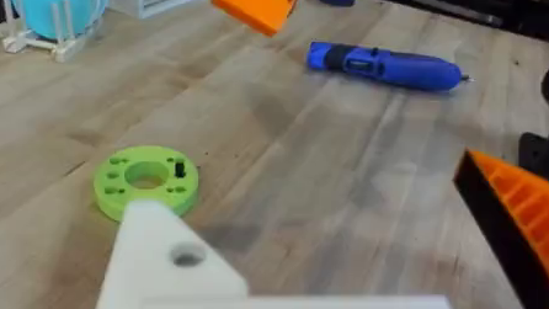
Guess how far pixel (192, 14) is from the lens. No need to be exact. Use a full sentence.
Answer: The range from the camera to pixel (192, 14) is 74 cm.
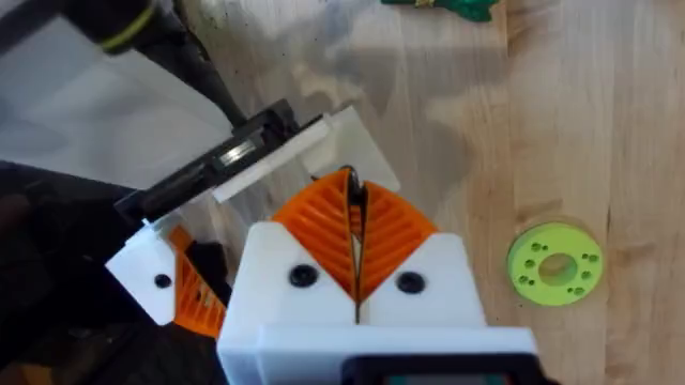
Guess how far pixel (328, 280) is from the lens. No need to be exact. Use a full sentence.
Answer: The range from the camera to pixel (328, 280) is 14 cm.
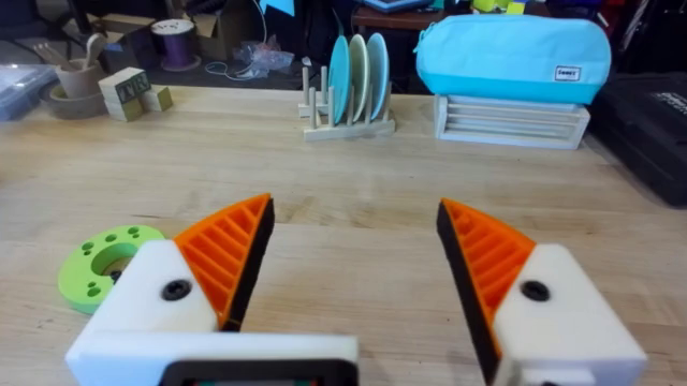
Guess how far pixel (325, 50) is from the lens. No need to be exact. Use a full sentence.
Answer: The range from the camera to pixel (325, 50) is 183 cm.
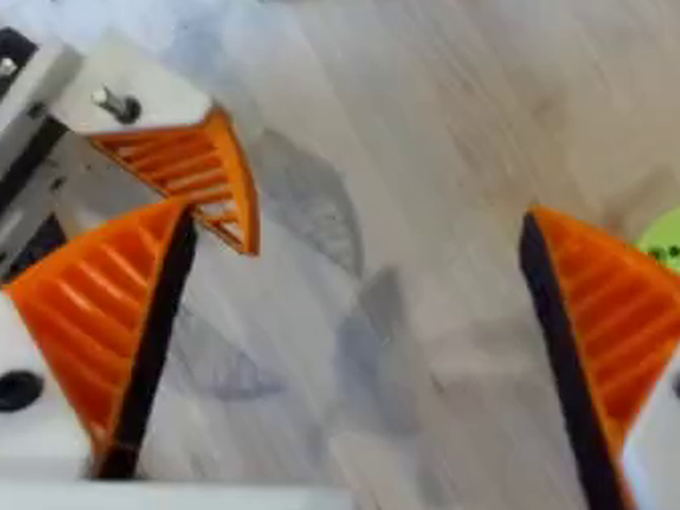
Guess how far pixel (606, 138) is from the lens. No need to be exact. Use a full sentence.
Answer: The range from the camera to pixel (606, 138) is 40 cm.
